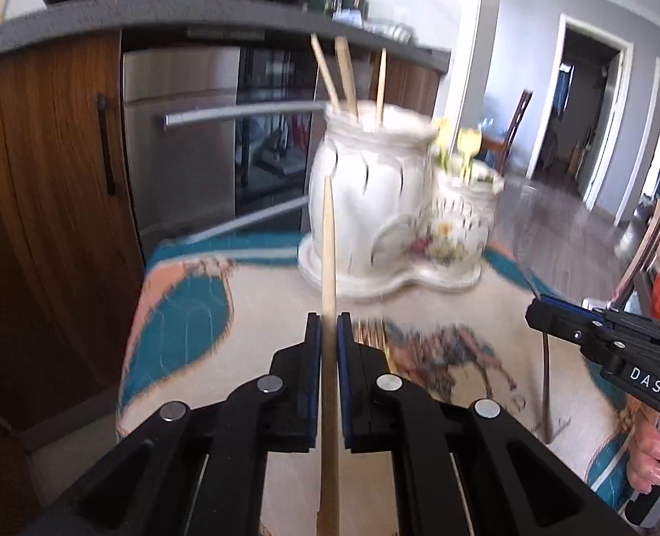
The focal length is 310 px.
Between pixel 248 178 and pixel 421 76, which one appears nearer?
pixel 248 178

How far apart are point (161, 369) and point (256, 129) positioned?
0.476 meters

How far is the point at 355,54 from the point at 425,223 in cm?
67.8

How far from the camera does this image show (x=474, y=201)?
0.228 meters

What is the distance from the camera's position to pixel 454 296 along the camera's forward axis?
291 mm

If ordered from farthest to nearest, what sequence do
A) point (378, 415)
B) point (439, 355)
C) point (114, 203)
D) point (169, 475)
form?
point (114, 203) > point (439, 355) > point (378, 415) > point (169, 475)

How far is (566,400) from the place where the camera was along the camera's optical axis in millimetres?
192

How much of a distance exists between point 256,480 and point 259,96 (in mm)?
576

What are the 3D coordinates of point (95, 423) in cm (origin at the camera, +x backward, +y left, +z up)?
(-51.7, 55.1, -38.3)

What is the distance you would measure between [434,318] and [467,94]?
1025mm

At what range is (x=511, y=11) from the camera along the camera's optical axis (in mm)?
2099

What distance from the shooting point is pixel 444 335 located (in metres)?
0.250

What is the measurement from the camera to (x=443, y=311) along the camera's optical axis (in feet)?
0.899

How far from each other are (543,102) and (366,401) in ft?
12.445

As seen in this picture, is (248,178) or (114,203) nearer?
(114,203)

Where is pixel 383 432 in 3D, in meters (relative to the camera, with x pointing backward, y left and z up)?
(-0.069, -0.013, -0.041)

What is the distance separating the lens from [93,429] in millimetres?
505

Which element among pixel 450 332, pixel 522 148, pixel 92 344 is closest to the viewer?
pixel 450 332

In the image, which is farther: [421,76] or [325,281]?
[421,76]

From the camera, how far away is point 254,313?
24.2 cm

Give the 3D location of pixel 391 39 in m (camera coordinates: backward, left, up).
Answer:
(-0.619, -0.159, 0.570)

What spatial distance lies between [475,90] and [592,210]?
293.0 centimetres

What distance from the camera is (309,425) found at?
7.0 centimetres
